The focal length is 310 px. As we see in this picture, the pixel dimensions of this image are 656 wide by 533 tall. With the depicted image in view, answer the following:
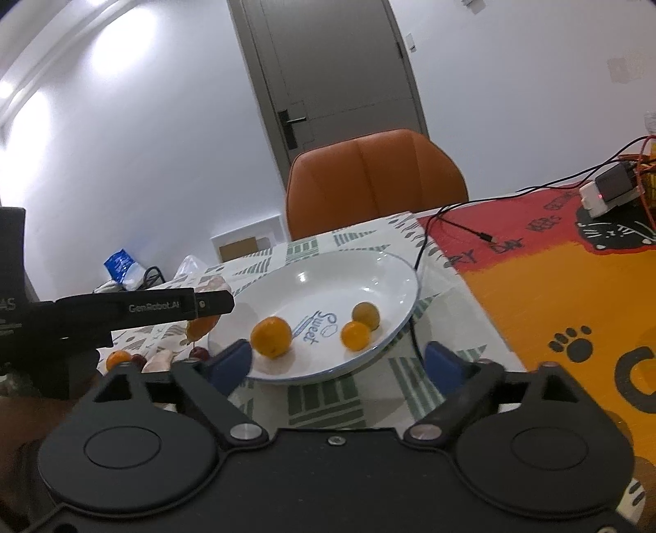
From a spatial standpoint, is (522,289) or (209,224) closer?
(522,289)

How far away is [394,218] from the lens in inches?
21.20

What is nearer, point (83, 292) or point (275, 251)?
point (275, 251)

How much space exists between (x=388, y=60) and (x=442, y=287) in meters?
1.667

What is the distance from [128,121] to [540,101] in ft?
6.939

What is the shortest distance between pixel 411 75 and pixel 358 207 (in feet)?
4.000

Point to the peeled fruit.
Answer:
(201, 323)

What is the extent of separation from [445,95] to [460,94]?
0.159m

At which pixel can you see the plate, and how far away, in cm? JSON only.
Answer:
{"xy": [381, 267], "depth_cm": 32.3}

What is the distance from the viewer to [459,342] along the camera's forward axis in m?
0.222

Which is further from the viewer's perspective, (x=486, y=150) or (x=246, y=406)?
(x=486, y=150)

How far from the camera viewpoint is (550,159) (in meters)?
0.688

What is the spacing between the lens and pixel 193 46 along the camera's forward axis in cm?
129.5

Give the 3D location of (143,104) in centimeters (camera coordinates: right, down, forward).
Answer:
(-119.5, -102.4, 140.3)

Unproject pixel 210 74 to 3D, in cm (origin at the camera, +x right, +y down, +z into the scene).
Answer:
(-72.7, -112.7, 138.9)

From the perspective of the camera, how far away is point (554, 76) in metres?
0.512

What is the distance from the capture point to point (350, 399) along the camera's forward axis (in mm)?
213

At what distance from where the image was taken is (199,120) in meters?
1.494

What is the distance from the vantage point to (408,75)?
145.8 cm
